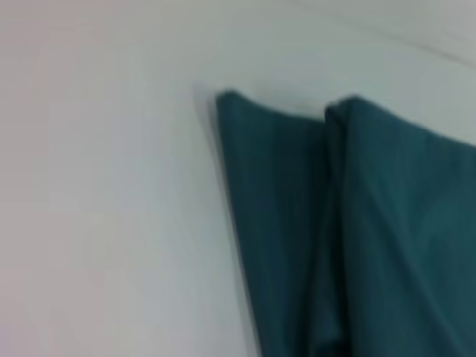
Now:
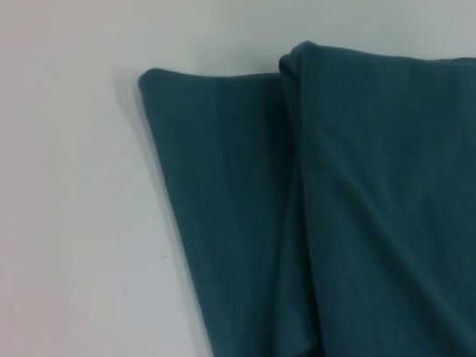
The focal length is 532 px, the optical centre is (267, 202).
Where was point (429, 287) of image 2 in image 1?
[434, 307]
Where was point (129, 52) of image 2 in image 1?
[206, 74]
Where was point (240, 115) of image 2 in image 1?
[289, 144]
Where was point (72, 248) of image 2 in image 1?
[149, 217]
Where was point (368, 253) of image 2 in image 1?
[391, 270]
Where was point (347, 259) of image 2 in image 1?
[375, 270]
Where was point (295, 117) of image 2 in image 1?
[337, 153]
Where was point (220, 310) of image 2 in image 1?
[264, 295]
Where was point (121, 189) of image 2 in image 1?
[191, 179]
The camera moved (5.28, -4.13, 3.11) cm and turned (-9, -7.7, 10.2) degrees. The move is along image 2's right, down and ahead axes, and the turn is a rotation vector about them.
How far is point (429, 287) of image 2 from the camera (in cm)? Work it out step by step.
Same point in image 1: (434, 307)
Lens distortion: small
Without the rotation = (434, 307) rotated by (9, 7.7, -10.2) degrees = (523, 187)
Disparity in y = 187 − 287 = -100 px
Pixels from centre = 187 − 202 = -15 px
Depth = (focal length × move down − pixels from centre × move ahead) ÷ disparity = (532 × (-4.13) − (-15) × 3.11) ÷ (-100) = (-2197.16 − (-46.65)) ÷ (-100) = -2150.51 ÷ (-100) = 21.5 cm
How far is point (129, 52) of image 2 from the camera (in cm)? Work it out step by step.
Same point in image 1: (206, 74)
Lens distortion: small
Without the rotation = (206, 74) rotated by (9, 7.7, -10.2) degrees = (246, -9)
Disparity in x = 246 − 129 = 117 px
Pixels from centre = 246 − 267 = -21 px
Depth = (focal length × move right − pixels from centre × move ahead) ÷ disparity = (532 × 5.28 − (-21) × 3.11) ÷ 117 = (2808.96 − (-65.31)) ÷ 117 = 2874.27 ÷ 117 = 24.6 cm
